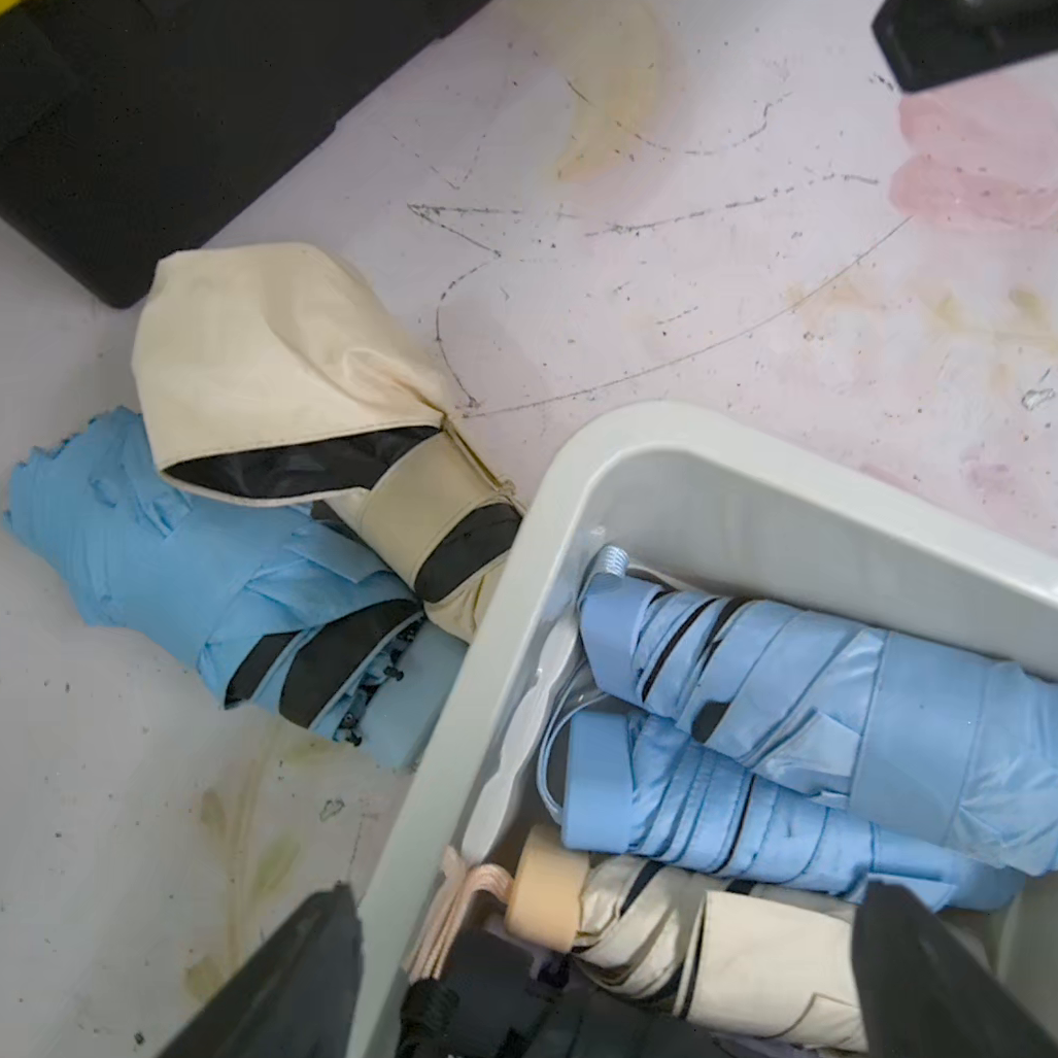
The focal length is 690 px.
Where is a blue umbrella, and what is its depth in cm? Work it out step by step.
Pixel: (920, 736)
Edge pixels: (805, 795), (864, 626)
Size in the image = √((864 - 805)² + (795 - 626)²) = 179 px
Actual size ≈ 5.5 cm
Distance = focal length × actual size / size in the image = 690 × 5.5 / 179 = 21.2 cm
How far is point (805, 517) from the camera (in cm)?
16.9
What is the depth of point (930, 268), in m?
0.35
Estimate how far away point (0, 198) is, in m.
0.23
